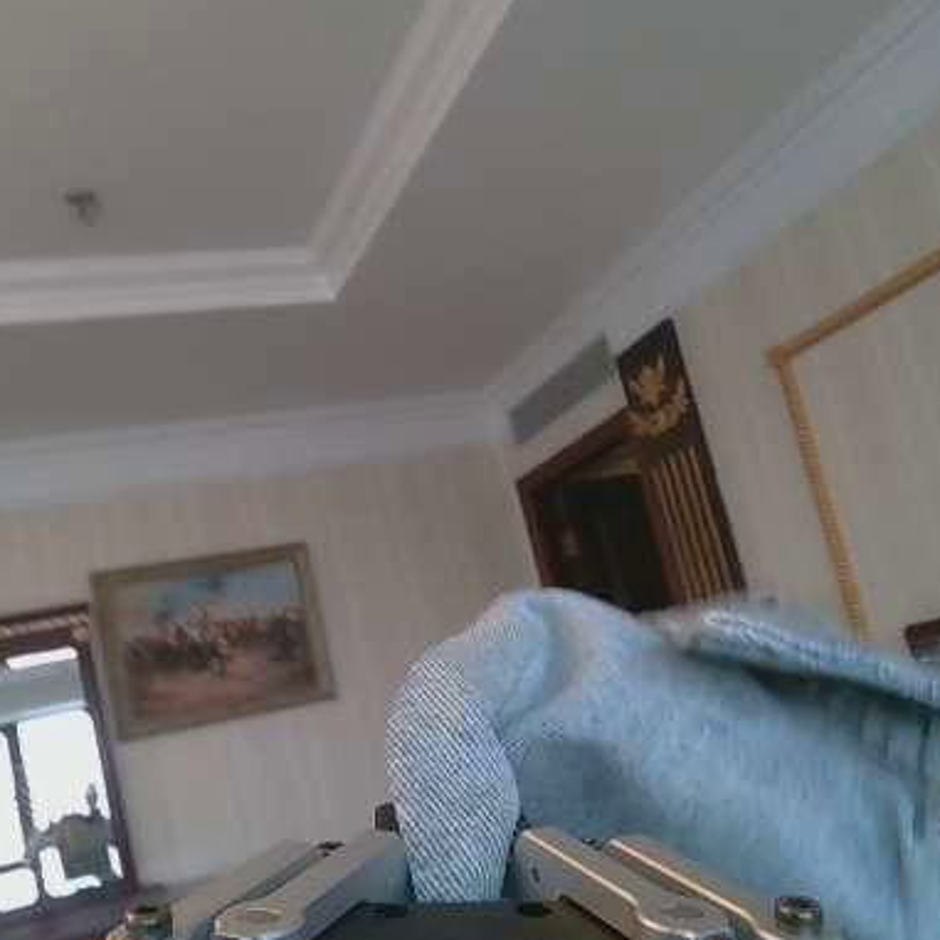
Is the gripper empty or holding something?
It is holding light blue denim cloth.
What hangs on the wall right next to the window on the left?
A framed painting
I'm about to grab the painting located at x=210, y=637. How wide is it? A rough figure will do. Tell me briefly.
Approximately 82 cm.
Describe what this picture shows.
A gripper holds a piece of light blue denim cloth in a room with pale walls, a framed painting, a window, a dark doorway and a ceiling with white molding.
